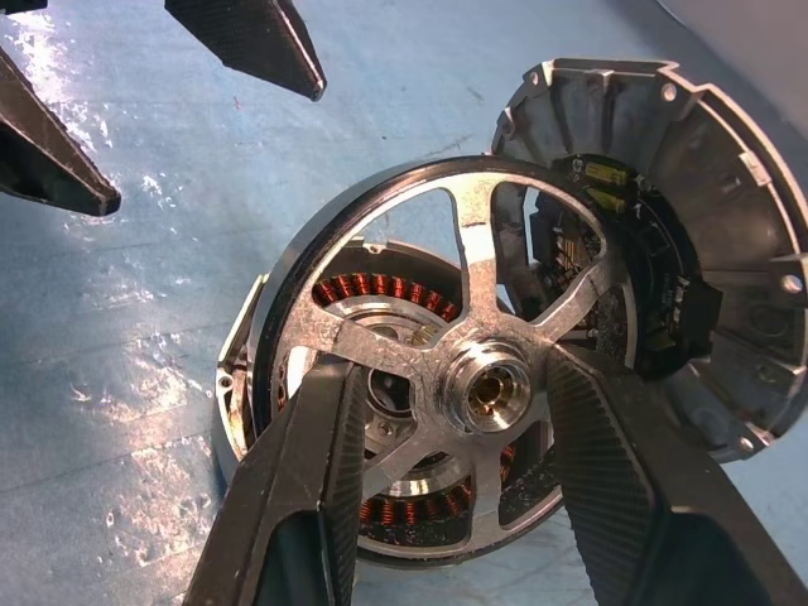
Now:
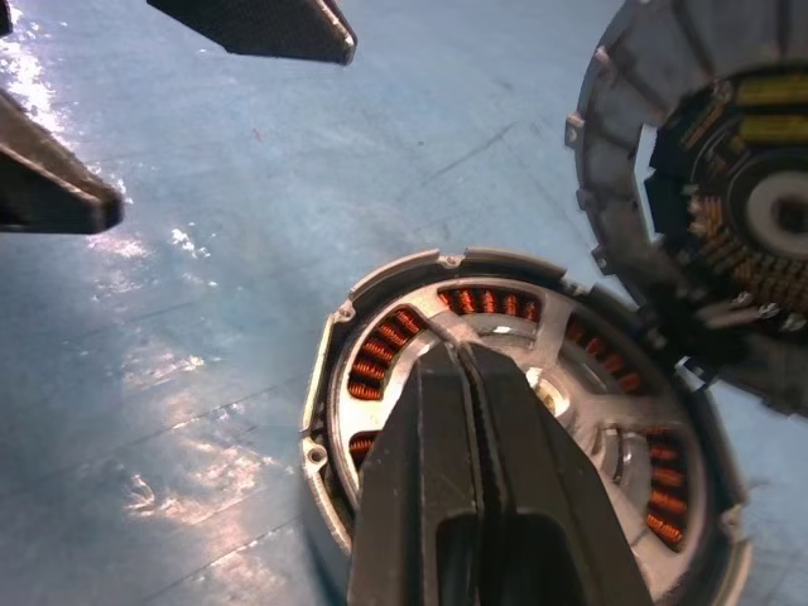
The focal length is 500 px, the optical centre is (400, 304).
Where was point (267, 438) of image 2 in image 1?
[194, 366]
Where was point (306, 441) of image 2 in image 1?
[219, 370]
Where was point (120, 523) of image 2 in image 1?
[62, 411]
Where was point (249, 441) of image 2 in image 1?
[179, 366]
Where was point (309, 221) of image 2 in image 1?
[268, 191]
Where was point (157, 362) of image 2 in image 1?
[112, 290]
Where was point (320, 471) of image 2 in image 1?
[225, 395]
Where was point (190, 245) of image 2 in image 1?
[157, 193]
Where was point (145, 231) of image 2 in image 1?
[120, 174]
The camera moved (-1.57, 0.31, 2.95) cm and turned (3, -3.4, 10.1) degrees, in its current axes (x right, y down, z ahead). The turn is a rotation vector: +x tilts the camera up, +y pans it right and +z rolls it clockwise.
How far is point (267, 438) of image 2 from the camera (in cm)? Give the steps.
Match in image 1: (194, 366)
Lens distortion: small
Without the rotation = (194, 366) rotated by (-3, 3.4, -10.1) degrees = (242, 423)
Disparity in x = 242 − 267 = -25 px
Pixels from centre = 242 − 400 = -158 px
Depth = (focal length × move right − pixels from centre × move ahead) ÷ disparity = (500 × (-1.57) − (-158) × 2.95) ÷ (-25) = (-785 − (-466.1)) ÷ (-25) = -318.9 ÷ (-25) = 12.8 cm
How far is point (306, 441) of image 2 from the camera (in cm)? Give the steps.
Match in image 1: (219, 370)
Lens distortion: small
Without the rotation = (219, 370) rotated by (-3, 3.4, -10.1) degrees = (267, 423)
Disparity in x = 267 − 306 = -39 px
Pixels from centre = 267 − 400 = -133 px
Depth = (focal length × move right − pixels from centre × move ahead) ÷ disparity = (500 × (-1.57) − (-133) × 2.95) ÷ (-39) = (-785 − (-392.35)) ÷ (-39) = -392.65 ÷ (-39) = 10.1 cm
